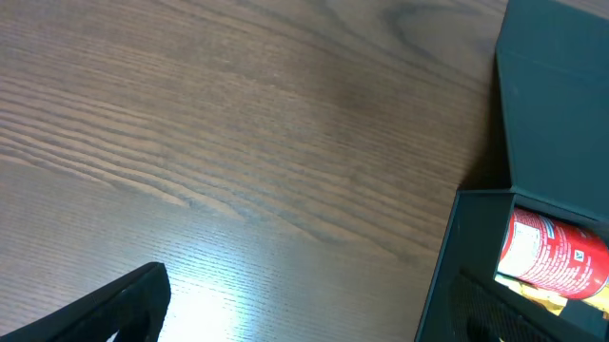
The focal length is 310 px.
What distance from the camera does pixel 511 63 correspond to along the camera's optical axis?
33.1cm

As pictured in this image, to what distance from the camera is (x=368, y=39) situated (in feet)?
1.09

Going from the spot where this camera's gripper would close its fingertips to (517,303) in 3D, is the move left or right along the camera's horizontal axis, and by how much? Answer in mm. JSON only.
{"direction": "right", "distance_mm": 48}

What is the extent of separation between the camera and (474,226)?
285mm

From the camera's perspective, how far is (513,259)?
0.26m

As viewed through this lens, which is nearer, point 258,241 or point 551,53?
point 258,241

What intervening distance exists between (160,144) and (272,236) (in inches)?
5.78

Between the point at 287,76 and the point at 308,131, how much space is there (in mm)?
62

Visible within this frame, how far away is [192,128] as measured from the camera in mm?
315

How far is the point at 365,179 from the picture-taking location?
0.32 meters

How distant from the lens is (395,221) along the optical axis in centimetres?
32.2

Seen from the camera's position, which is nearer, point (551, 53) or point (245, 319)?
point (245, 319)

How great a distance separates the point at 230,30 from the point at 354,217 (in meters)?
0.23

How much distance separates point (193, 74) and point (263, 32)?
8.5 cm

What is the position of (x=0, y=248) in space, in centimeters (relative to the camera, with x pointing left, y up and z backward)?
(29.7, -7.5, -29.7)

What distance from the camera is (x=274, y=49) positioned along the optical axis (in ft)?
1.07

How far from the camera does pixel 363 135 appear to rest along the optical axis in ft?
1.07

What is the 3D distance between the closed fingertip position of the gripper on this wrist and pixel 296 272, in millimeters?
228

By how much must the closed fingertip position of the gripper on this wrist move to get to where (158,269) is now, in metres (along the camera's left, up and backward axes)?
(0.043, 0.005, 0.005)

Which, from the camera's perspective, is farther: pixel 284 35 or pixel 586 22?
pixel 586 22

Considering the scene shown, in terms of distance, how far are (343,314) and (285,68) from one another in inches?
10.29

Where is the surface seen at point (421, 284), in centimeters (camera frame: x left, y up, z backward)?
(-11.9, -11.8, -31.9)

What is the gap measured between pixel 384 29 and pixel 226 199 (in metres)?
0.25

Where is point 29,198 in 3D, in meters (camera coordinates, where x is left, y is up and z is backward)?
(0.273, -0.026, -0.302)

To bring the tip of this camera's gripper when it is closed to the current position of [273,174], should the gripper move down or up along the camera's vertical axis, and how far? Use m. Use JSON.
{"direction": "up", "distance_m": 0.031}
